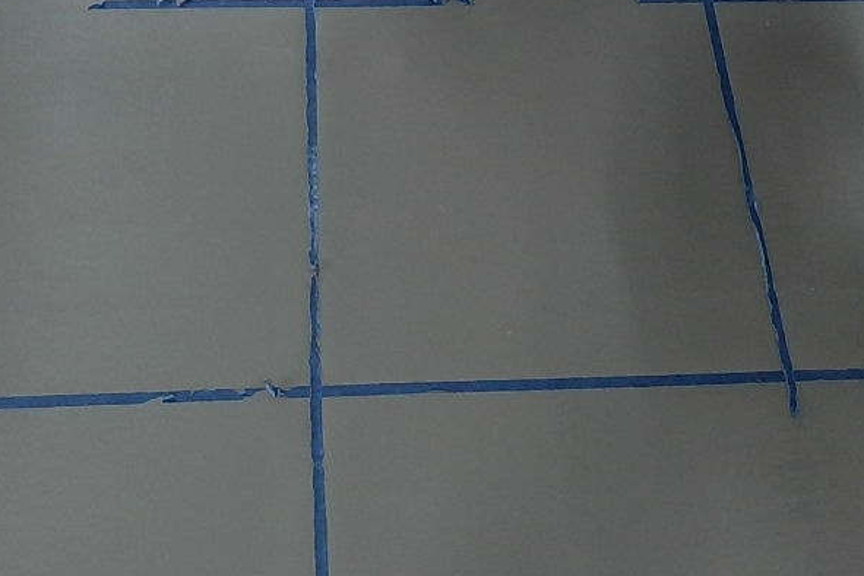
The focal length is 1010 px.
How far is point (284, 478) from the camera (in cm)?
80.4
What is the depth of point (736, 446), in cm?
83.2
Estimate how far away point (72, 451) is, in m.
0.807
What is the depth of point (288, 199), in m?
0.907
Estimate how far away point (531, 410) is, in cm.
83.5
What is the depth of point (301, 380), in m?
0.838
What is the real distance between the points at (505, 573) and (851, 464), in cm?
30.2
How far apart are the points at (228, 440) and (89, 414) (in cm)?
11.4
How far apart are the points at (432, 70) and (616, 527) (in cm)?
45.1
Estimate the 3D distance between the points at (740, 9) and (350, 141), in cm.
42.0
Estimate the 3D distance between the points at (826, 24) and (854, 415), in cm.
40.8
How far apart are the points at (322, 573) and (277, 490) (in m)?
0.074
